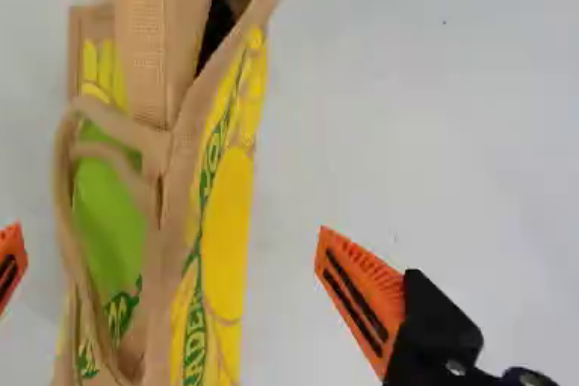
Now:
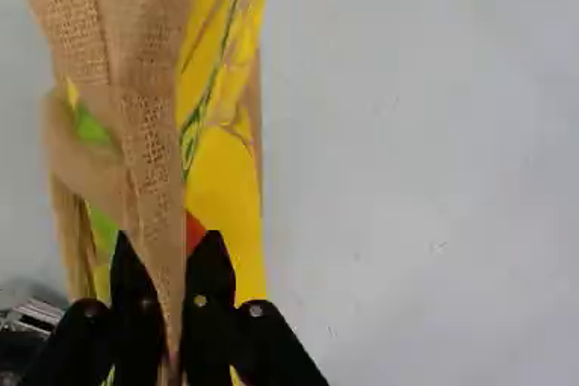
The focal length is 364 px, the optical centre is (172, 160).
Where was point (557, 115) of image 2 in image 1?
[553, 285]
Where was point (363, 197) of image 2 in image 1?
[338, 344]
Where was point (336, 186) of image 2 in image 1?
[310, 328]
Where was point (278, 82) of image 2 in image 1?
[264, 201]
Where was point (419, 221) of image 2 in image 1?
hidden
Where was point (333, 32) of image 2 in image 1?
[334, 158]
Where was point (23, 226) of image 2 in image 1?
out of view
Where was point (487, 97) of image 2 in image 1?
[487, 255]
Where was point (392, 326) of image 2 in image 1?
out of view
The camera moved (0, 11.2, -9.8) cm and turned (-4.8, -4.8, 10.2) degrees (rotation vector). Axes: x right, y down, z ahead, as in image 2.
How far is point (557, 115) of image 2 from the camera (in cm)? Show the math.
Same point in image 1: (553, 285)
Lens distortion: too large to triangulate
Depth by eye ≈ 59.7 cm
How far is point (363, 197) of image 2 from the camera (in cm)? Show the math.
Same point in image 1: (338, 344)
Lens distortion: small
With the camera's turn undone = (338, 344) rotated by (4.8, 4.8, -10.2) degrees = (398, 280)
Parallax in y = 280 - 197 = 83 px
Pixels from centre = 280 - 160 = 120 px
Depth = (focal length · move down - pixels from centre · move ahead) / parallax = (364 · 11.2 - 120 · (-9.8)) / 83 = (4076.8 - (-1176)) / 83 = 5252.8 / 83 = 63.3 cm
